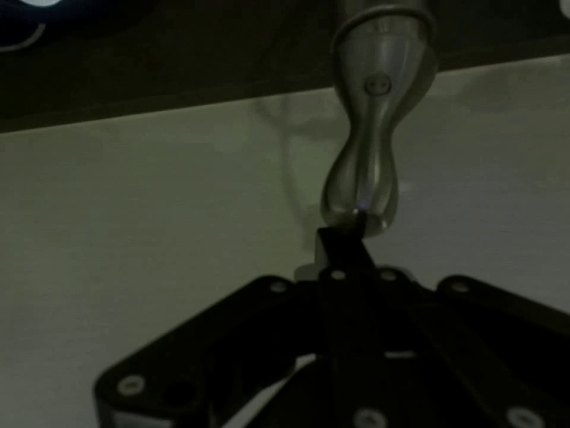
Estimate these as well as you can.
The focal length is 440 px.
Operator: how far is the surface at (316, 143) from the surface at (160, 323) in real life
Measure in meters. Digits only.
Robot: 0.172
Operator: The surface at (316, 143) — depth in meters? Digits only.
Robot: 0.321
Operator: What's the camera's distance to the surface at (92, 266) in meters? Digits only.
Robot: 0.327
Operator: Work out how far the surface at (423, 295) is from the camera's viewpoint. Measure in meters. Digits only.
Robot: 0.120
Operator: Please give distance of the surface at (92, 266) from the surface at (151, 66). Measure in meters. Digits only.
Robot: 0.161
